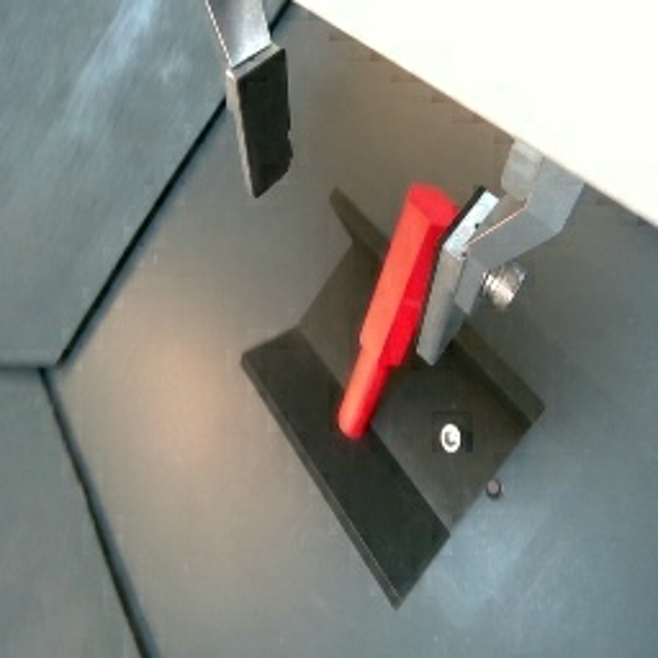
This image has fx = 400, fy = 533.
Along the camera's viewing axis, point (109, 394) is 11.9 in out.
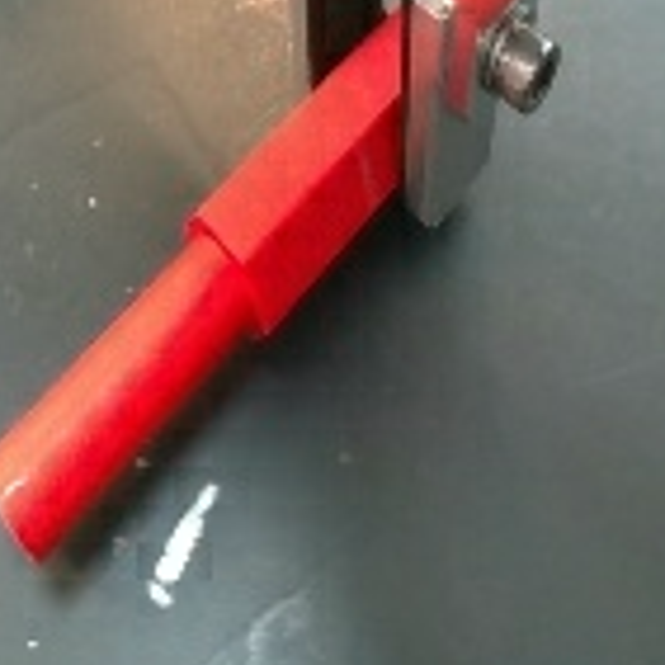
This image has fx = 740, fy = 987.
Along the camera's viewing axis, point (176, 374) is 5.2 in out.
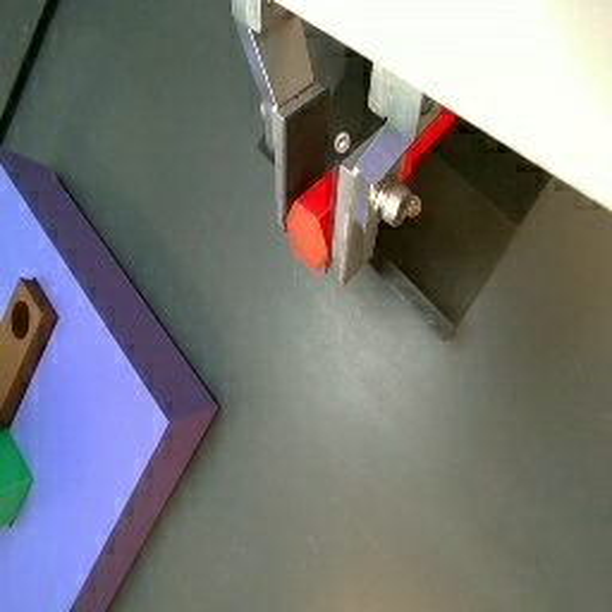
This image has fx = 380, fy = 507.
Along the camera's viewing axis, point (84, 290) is 9.3 in out.
